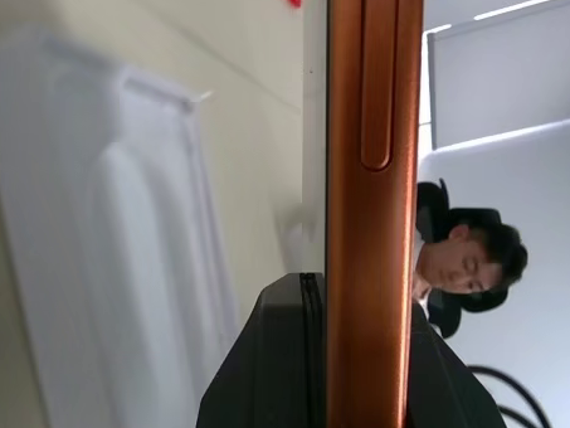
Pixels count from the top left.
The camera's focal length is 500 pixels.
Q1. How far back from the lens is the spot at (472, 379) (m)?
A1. 0.07 metres

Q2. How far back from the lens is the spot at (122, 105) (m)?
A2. 0.20 metres

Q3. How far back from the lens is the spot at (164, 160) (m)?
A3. 0.22 metres

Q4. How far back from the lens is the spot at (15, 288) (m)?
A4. 0.13 metres

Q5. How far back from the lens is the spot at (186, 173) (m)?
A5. 0.24 metres

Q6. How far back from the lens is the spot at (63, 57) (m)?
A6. 0.16 metres

